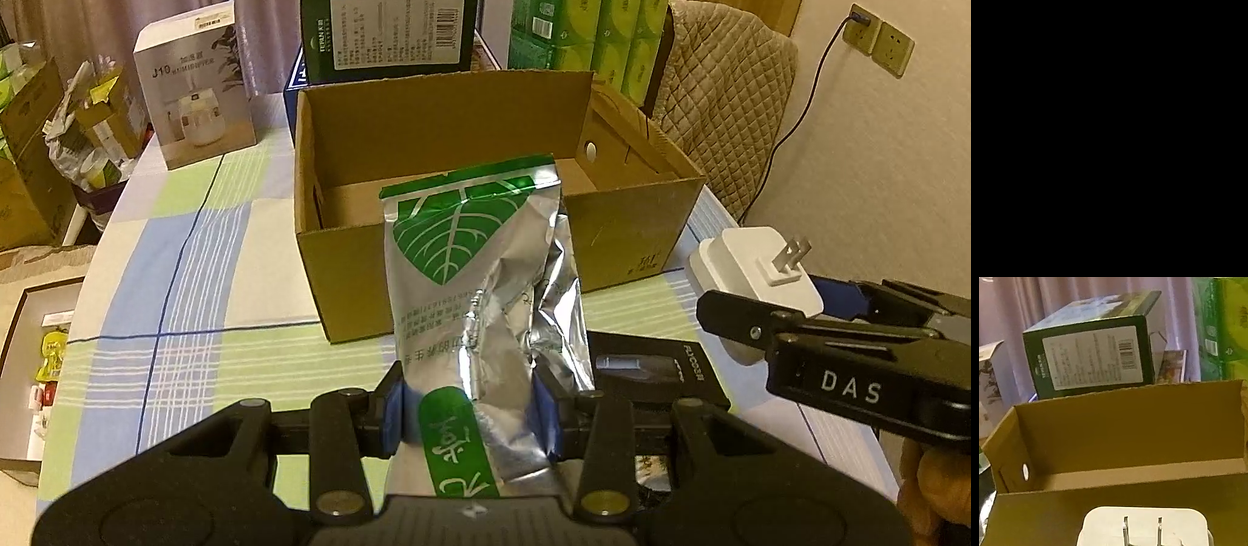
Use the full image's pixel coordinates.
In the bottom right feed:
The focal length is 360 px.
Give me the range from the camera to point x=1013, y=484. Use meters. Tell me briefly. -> Roughly 0.472 meters.
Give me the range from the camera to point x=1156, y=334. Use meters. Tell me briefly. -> Roughly 0.631 meters.
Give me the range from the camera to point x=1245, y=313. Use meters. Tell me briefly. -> Roughly 0.507 meters.
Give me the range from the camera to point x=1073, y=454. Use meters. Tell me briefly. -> Roughly 0.543 meters.
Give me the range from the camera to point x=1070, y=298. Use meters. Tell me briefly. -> Roughly 1.563 meters.
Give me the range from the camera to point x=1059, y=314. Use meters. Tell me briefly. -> Roughly 0.661 meters.
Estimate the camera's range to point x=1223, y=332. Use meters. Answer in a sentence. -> Its depth is about 0.514 meters.
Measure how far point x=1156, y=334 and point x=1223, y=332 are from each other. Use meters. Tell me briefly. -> About 0.146 meters apart.
